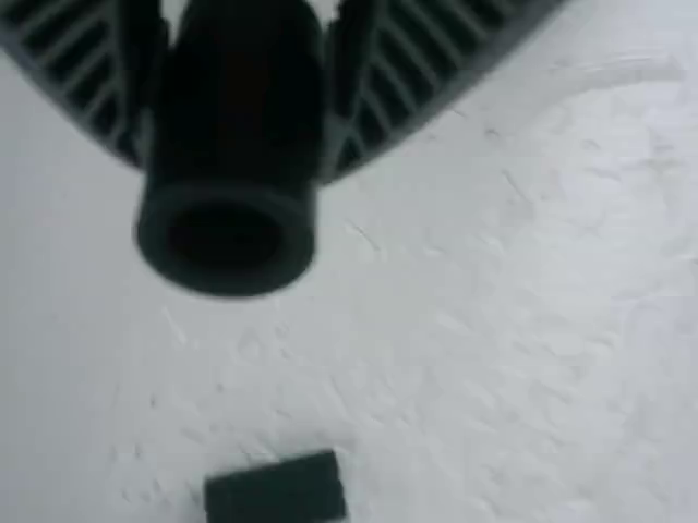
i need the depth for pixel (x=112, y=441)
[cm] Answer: 28.0
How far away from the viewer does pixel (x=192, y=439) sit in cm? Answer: 27.6
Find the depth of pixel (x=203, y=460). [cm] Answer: 27.5
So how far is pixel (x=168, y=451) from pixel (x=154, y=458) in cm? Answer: 0.9
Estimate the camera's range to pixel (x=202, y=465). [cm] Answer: 27.5
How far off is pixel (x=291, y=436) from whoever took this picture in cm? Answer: 27.0
